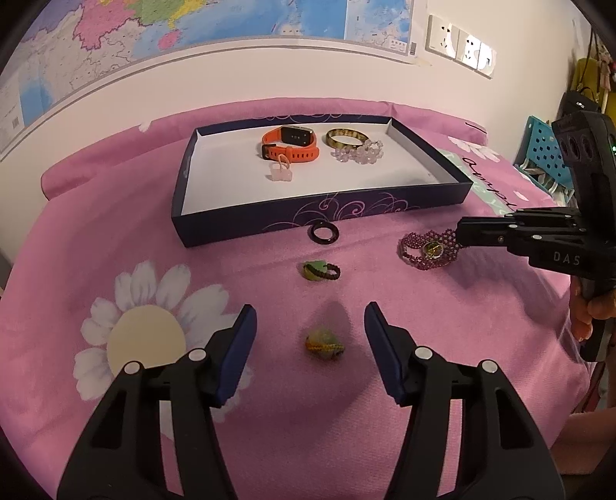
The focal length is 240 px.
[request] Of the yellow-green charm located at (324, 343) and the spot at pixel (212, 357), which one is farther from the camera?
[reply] The yellow-green charm located at (324, 343).
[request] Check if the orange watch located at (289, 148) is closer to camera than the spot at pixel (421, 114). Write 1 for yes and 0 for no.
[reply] 1
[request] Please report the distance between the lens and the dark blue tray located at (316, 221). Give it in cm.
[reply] I'd say 18.9 cm.
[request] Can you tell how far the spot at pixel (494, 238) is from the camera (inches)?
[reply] Roughly 5.3 in.
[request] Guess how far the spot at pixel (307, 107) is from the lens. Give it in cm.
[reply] It's 33.6 cm away.
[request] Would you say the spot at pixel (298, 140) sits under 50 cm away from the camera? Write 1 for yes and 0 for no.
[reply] 1
